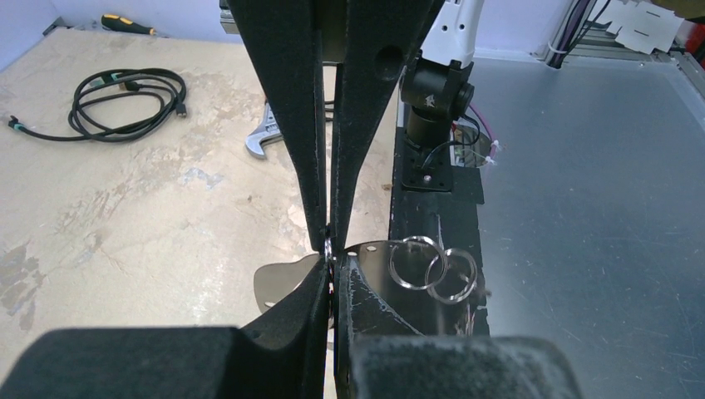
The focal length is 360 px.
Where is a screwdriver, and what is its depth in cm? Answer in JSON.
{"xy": [115, 22], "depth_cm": 74.4}
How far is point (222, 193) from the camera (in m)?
0.483
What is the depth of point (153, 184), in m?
0.487
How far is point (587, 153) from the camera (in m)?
0.546
